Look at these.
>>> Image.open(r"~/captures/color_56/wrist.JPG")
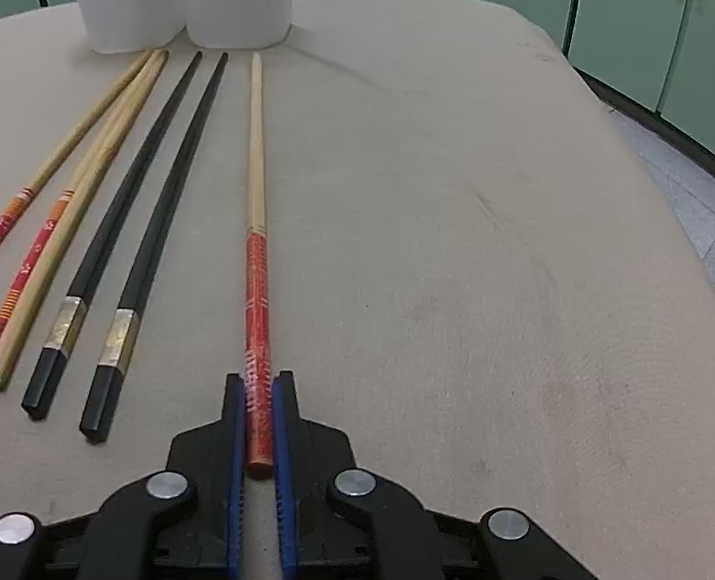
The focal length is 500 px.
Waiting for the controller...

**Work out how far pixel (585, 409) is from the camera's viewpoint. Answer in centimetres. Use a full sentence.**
The camera sees pixel (585, 409) at a depth of 13 centimeters.

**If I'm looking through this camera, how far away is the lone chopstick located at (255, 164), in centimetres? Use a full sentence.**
Measured from the camera, the lone chopstick located at (255, 164) is 19 centimeters away.

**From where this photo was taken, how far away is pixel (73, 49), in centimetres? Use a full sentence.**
Seen from the camera, pixel (73, 49) lies at a depth of 29 centimeters.

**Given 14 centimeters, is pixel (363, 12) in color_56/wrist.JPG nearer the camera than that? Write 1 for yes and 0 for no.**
0

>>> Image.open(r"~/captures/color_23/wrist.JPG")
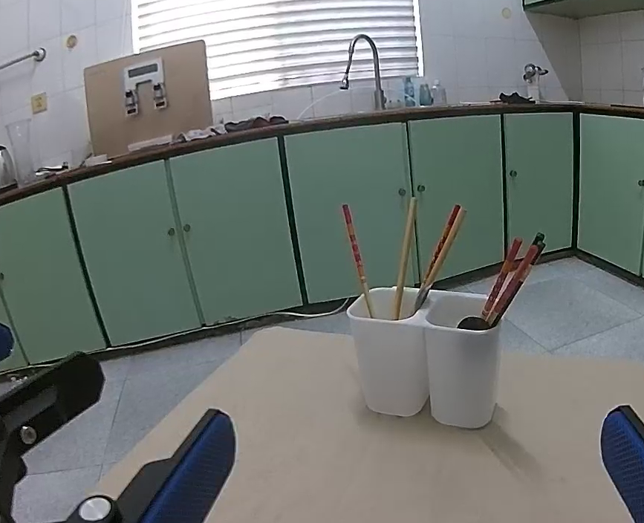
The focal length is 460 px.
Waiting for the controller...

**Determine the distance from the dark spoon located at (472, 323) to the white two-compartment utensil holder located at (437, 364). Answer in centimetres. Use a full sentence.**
As the crow flies, the dark spoon located at (472, 323) to the white two-compartment utensil holder located at (437, 364) is 6 centimeters.

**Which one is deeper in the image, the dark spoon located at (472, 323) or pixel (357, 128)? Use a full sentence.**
Of pixel (357, 128) and the dark spoon located at (472, 323), the more remote from the camera is pixel (357, 128).

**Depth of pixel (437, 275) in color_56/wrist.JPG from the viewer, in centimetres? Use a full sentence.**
The distance between the camera and pixel (437, 275) in color_56/wrist.JPG comes out to 16 centimeters.

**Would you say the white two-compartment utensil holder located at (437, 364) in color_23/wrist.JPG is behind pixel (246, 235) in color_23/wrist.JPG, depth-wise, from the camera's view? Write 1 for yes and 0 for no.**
0

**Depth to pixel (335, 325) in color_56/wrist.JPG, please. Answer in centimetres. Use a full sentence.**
The scene depth at pixel (335, 325) in color_56/wrist.JPG is 14 centimeters.

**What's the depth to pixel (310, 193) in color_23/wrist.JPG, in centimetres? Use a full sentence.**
Along the camera's viewing axis, pixel (310, 193) in color_23/wrist.JPG is 175 centimeters out.

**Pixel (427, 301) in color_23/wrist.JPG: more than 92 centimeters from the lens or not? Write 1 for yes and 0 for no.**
0

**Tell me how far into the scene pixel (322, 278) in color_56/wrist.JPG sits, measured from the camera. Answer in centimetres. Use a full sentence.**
In camera coordinates, pixel (322, 278) in color_56/wrist.JPG has a depth of 15 centimeters.

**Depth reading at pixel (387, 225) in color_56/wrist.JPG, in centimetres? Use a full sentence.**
Relative to the camera, pixel (387, 225) in color_56/wrist.JPG sits at a depth of 17 centimeters.

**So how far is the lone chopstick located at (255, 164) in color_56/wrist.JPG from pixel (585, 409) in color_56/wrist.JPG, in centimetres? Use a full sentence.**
Going straight from the lone chopstick located at (255, 164) in color_56/wrist.JPG to pixel (585, 409) in color_56/wrist.JPG covers 15 centimeters.

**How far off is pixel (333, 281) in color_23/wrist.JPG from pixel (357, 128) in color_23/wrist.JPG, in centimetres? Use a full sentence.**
Pixel (357, 128) in color_23/wrist.JPG and pixel (333, 281) in color_23/wrist.JPG sit about 62 centimeters from each other.

